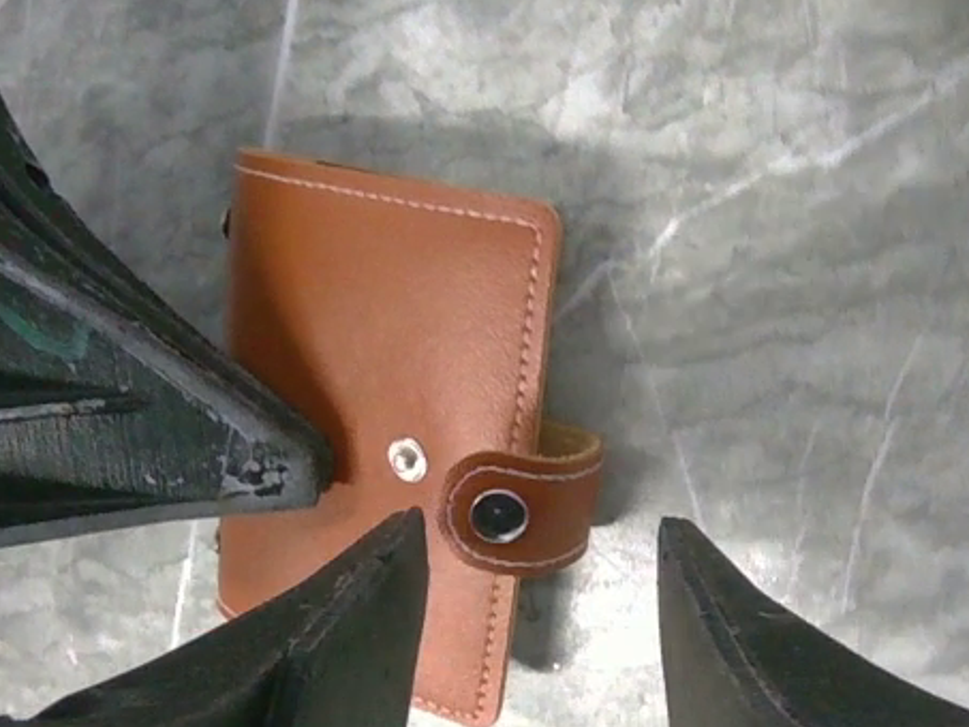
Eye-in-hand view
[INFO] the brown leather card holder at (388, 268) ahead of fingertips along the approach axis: 2in
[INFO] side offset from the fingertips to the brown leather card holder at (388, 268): left 1in
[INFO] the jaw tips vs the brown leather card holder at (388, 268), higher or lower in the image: lower
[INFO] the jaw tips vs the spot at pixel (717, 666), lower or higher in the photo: higher
